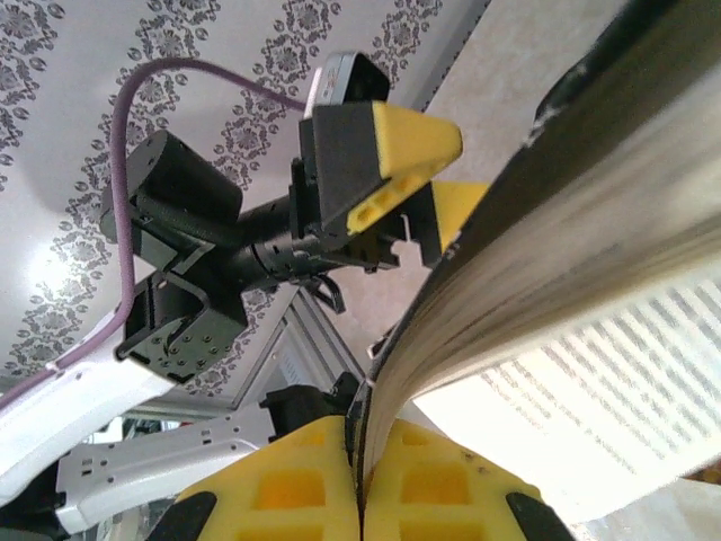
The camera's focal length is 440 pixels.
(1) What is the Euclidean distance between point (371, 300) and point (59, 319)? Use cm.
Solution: roughly 45.6 centimeters
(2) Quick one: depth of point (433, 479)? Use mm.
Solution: roughly 71 millimeters
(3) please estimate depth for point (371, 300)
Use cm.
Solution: roughly 64.2 centimeters
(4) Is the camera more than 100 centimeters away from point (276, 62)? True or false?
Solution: false
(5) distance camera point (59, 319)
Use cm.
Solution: roughly 64.0 centimeters
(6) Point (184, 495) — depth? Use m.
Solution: roughly 0.064 meters
